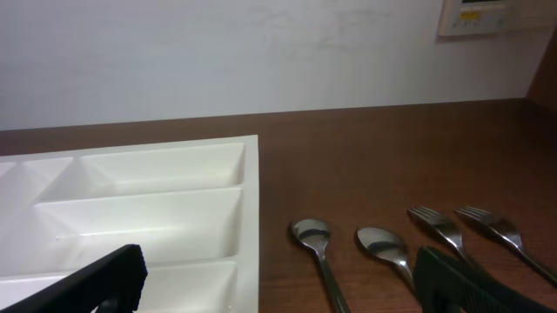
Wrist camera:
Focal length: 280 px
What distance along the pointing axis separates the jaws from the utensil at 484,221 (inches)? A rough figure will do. Roughly 7 inches.
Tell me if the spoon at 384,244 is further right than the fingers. Yes.
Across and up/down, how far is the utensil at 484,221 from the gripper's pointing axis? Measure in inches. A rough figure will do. Right by 9 inches, then down by 5 inches.
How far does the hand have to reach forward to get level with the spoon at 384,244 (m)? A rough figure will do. Roughly 0.16 metres.
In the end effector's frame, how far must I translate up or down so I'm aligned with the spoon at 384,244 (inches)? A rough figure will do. Down by 5 inches.
